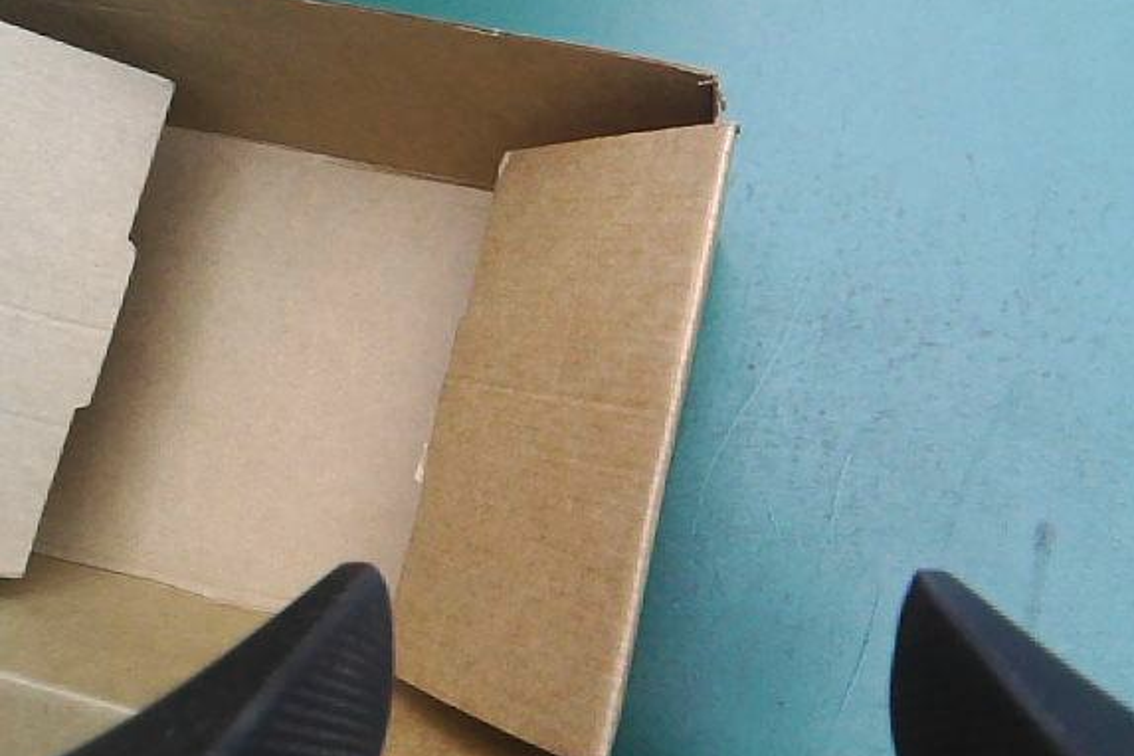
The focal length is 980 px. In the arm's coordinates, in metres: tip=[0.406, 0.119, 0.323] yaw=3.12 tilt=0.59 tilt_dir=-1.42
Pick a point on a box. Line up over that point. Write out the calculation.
Box: at (424, 238)
Where the gripper would land: (707, 611)
Error right in the picture ≈ -0.113 m
Error up in the picture ≈ 0.144 m
Picture right, in the arm's axes = (cos(yaw), sin(yaw)) = (cos(3.12), sin(3.12)) = (-1.000, 0.022)
Picture up, in the arm's axes = (-sin(yaw), cos(yaw)) = (-0.022, -1.000)
Move = error right * picture right + error up * picture up = -0.113 * (-1.000, 0.022) + 0.144 * (-0.022, -1.000) = (0.110, -0.146) m
New position = tip + move = (0.406, 0.119) + (0.110, -0.146) = (0.516, -0.027) m
Length of the move = sqrt(0.110^2 + (-0.146)^2) = 0.183 m
Lined up to begin with (within 0.02 m)? 0.183 >= 0.02, so no
